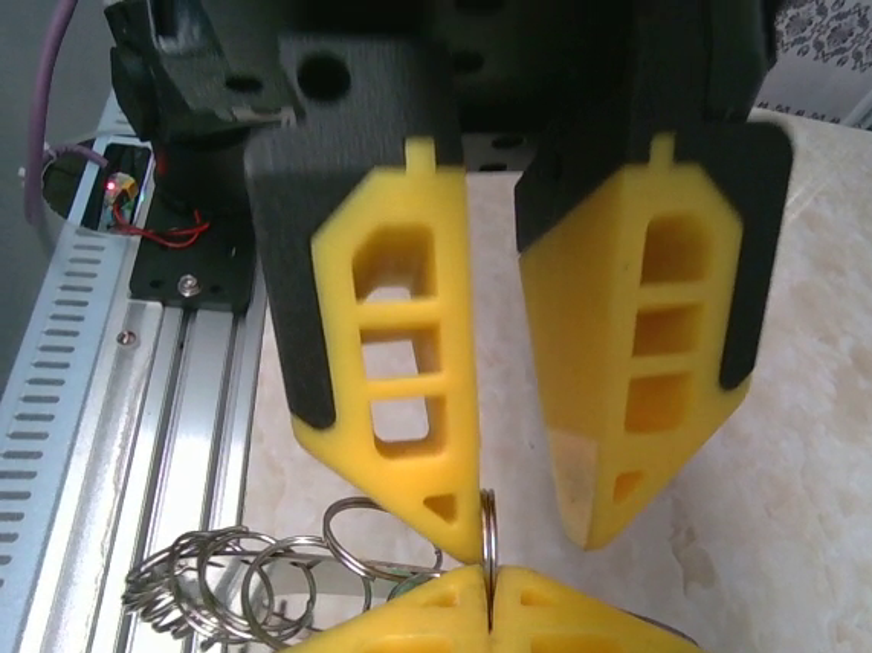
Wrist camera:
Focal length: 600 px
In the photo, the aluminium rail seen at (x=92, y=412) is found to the left of the gripper.
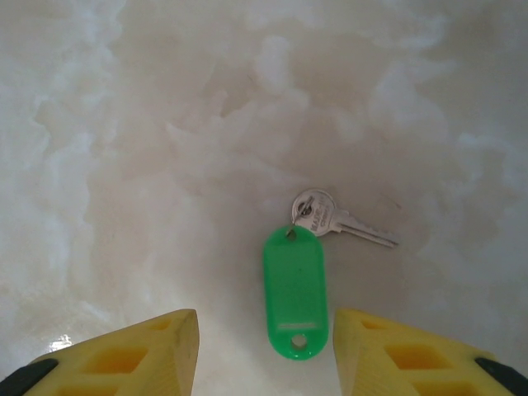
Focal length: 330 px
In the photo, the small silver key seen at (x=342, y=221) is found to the right of the gripper.
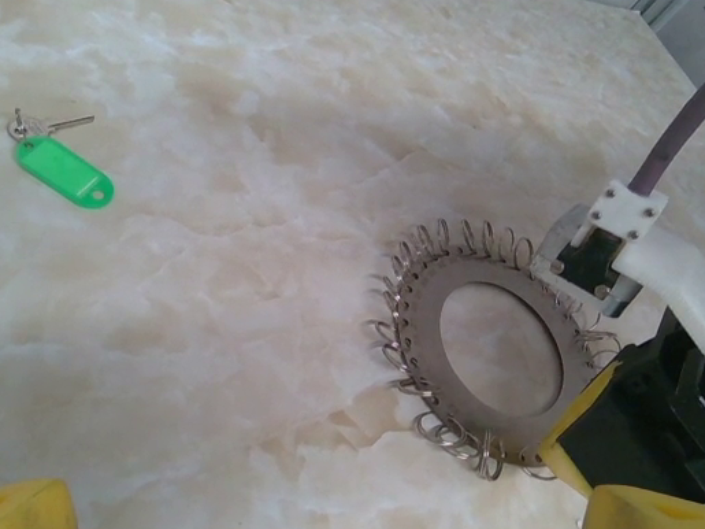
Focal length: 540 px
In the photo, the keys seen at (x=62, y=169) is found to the left of the gripper.
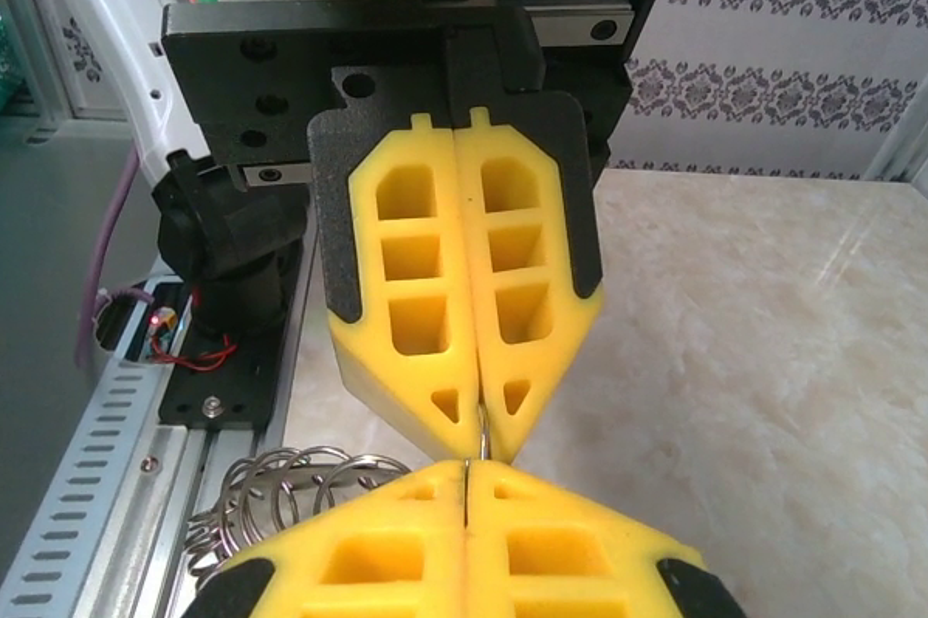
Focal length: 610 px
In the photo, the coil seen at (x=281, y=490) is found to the left of the gripper.
